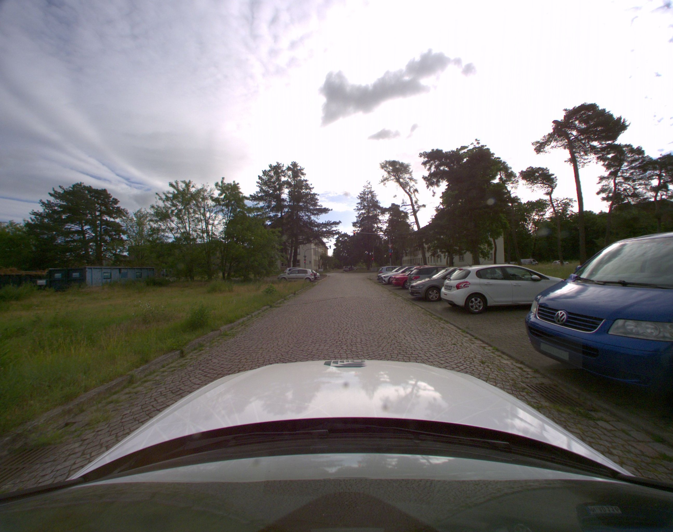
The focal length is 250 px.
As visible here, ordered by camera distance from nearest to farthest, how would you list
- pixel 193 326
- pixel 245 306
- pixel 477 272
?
pixel 193 326 < pixel 477 272 < pixel 245 306

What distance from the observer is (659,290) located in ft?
8.69

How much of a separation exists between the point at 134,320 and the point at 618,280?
9700mm

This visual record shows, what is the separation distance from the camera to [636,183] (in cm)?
4264

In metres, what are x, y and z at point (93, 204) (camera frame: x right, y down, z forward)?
(-45.88, -10.91, 46.57)

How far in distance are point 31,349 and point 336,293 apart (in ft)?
37.2

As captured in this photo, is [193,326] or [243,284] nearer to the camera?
[193,326]

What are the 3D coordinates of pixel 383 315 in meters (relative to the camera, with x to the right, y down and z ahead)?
(1.29, 1.55, 7.72)

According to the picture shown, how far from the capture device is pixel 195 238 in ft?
79.4

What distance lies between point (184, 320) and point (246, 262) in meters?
18.0

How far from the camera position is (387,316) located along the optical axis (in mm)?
7583

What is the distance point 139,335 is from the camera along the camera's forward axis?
5523 millimetres

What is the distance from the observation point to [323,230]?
45486 millimetres

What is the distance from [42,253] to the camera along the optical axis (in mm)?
44100

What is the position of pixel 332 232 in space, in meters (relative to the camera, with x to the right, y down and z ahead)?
(-1.48, -5.49, 44.10)

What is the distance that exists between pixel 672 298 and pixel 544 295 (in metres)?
1.20

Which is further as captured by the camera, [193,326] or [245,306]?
[245,306]

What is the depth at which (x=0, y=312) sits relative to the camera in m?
9.71

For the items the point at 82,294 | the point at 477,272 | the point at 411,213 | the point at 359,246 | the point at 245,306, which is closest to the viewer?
the point at 477,272

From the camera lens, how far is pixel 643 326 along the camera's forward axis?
8.48ft

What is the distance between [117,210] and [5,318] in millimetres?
58732

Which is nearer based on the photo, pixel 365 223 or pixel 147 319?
pixel 147 319

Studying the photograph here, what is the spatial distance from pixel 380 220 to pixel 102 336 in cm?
6911
